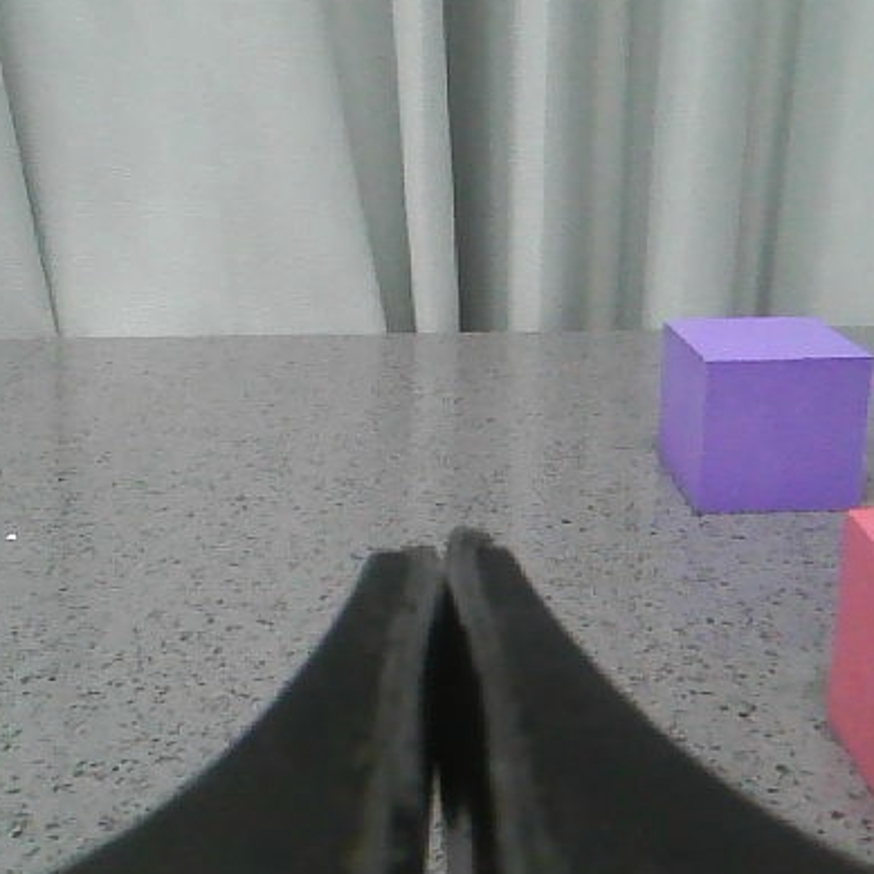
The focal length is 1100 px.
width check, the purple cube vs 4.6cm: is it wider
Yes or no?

Yes

